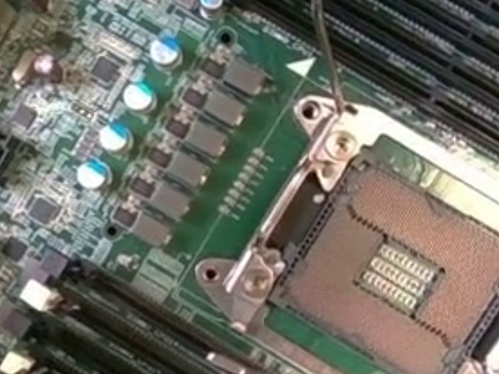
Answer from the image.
**Question:** Seen through the back of a slide of this image, which side holds the processor socket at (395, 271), left or right?
**Answer:** left

**Question:** Suppose the processor socket and a cup placed at the exact middle of the image trade positions. Which way does the processor socket travel, left or right?
**Answer:** left

